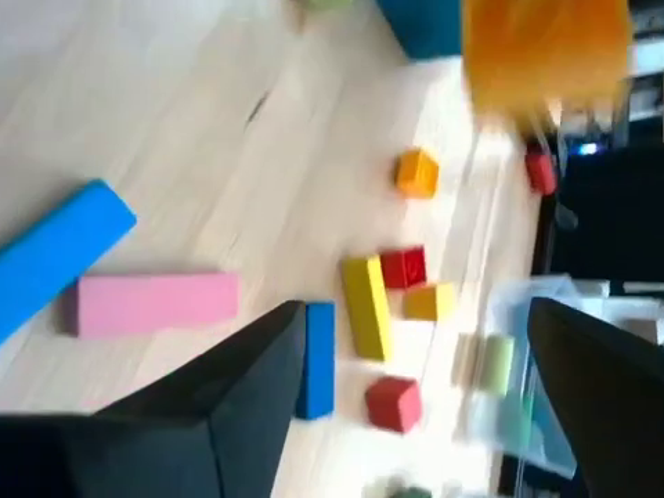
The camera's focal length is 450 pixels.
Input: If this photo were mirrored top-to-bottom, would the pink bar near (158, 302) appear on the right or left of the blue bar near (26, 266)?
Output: Right
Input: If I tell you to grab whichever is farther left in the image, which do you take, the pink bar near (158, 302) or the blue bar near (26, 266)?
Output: The blue bar
